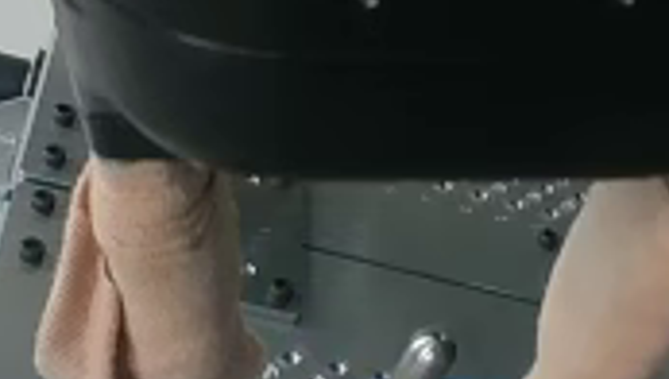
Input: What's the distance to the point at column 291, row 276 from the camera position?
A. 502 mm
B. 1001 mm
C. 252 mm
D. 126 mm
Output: A. 502 mm
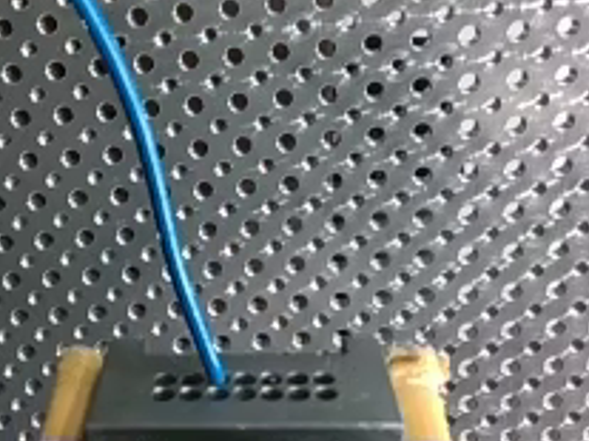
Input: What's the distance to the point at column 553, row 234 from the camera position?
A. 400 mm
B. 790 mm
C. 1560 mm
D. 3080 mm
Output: A. 400 mm
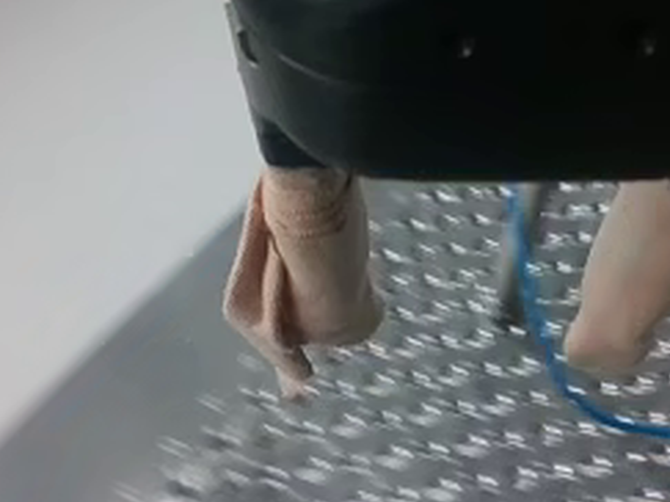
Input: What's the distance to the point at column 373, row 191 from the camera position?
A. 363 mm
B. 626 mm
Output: A. 363 mm
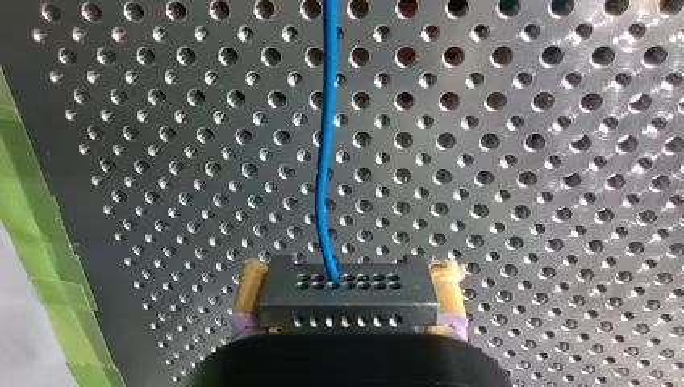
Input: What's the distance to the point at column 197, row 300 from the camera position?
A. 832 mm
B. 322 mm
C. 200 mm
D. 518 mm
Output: B. 322 mm
